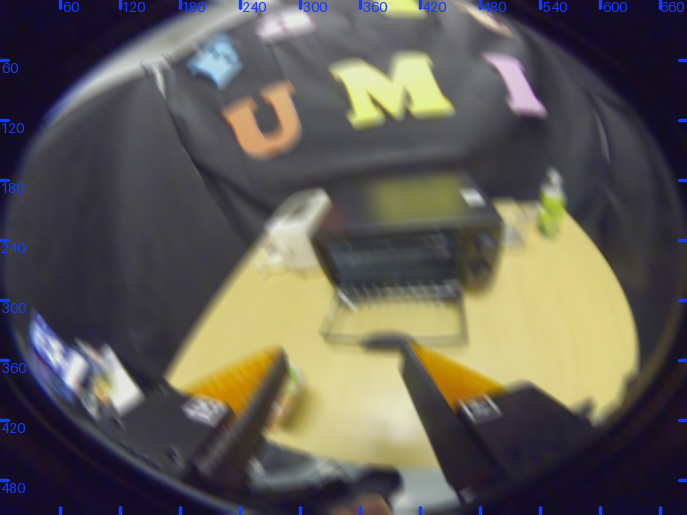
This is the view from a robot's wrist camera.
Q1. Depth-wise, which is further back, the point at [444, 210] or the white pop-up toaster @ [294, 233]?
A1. the white pop-up toaster @ [294, 233]

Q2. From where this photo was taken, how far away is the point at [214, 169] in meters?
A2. 0.788 m

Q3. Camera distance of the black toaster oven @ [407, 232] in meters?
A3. 0.359 m

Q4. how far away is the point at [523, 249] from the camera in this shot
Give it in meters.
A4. 0.451 m

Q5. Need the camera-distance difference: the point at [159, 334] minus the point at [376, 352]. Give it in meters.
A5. 0.380 m

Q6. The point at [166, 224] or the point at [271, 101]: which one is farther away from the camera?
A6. the point at [166, 224]

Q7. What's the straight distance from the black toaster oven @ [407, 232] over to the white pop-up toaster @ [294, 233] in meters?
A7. 0.287 m

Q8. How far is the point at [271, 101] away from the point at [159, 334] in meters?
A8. 1.249 m

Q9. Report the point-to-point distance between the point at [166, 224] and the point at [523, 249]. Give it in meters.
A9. 1.241 m

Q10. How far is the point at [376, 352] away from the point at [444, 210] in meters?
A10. 0.320 m

